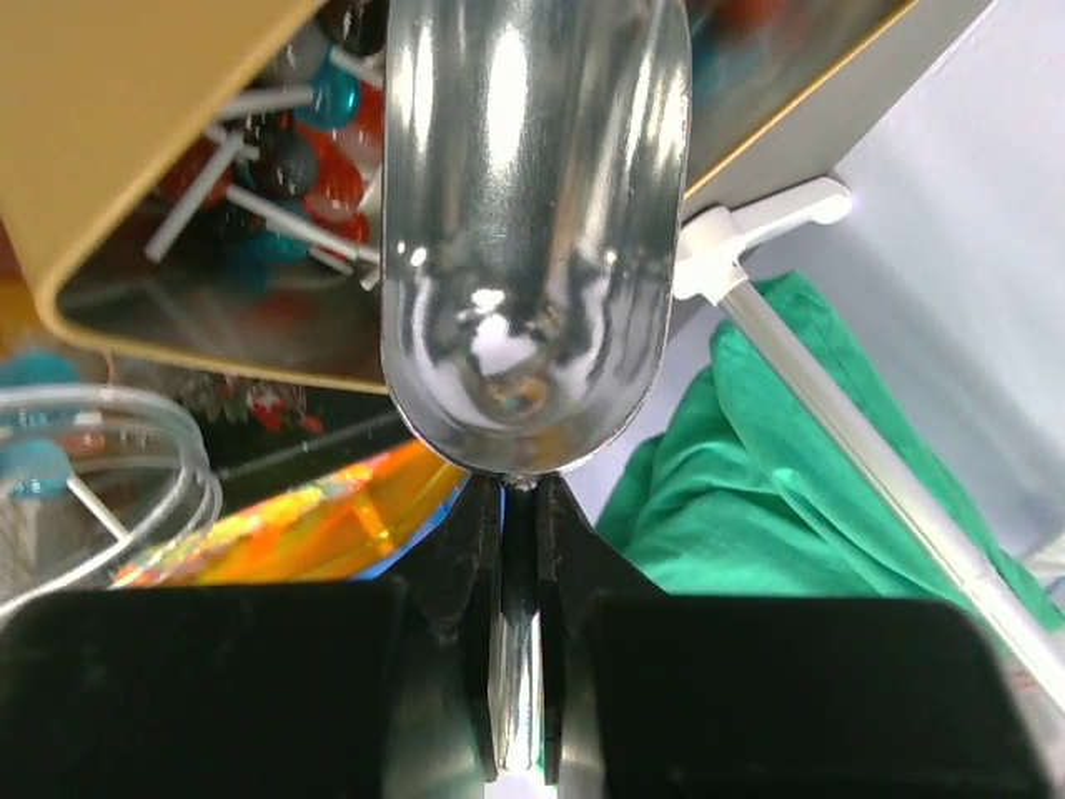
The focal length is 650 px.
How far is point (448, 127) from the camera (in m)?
0.12
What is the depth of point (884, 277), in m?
0.51
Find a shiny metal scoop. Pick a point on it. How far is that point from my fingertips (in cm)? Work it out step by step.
Where the fingertips would meet: at (522, 477), depth: about 14.9 cm
Shiny metal scoop: at (538, 117), depth: about 11.9 cm
Forward = object depth - fingertip depth = 11.9 - 14.9 = -3.0 cm
Right of the fingertips: about 0.3 cm
Down from the fingertips: about -7.0 cm
Total distance = sqrt(forward^2 + right^2 + down^2) = sqrt((-3.0)^2 + 0.3^2 + (-7.0)^2) = 7.6 cm
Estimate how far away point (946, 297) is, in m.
0.49
